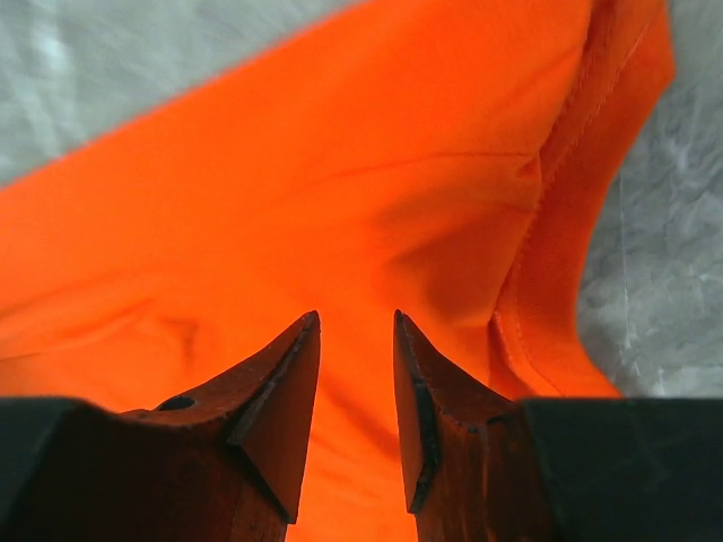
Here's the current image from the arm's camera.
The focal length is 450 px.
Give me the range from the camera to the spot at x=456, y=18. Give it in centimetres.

about 13.2 cm

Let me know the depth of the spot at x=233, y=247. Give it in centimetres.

about 19.8 cm

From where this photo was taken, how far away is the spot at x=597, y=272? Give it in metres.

about 0.155 m

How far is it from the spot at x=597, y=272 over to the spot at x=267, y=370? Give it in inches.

about 4.7 in

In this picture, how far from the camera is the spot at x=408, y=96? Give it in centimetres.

about 14.7 cm

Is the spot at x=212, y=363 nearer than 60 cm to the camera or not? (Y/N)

Y

